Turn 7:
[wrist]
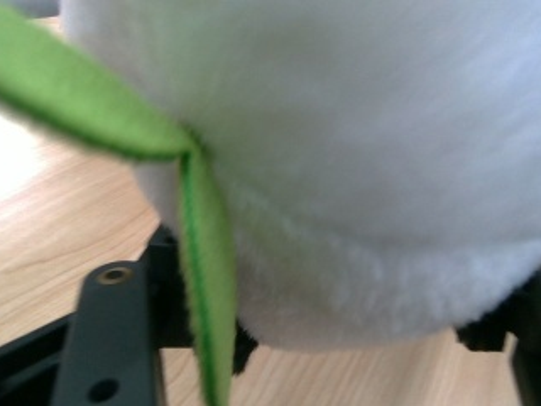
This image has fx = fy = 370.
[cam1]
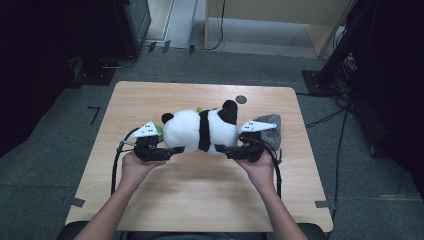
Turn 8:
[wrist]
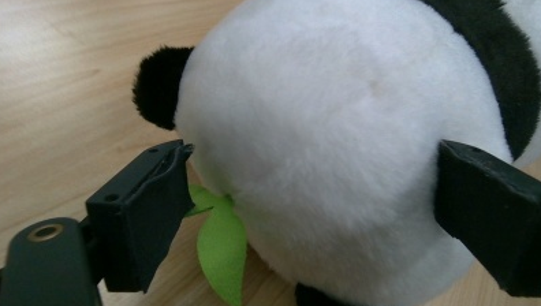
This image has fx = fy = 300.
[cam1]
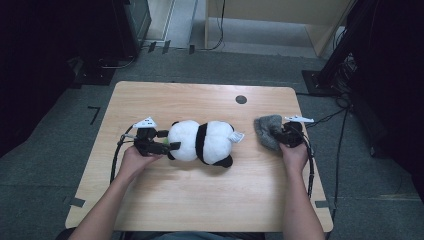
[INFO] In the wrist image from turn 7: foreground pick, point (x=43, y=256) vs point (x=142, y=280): point (x=142, y=280)
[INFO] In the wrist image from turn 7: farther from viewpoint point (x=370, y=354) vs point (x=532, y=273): point (x=370, y=354)
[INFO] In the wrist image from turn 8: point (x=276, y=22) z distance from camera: 110mm
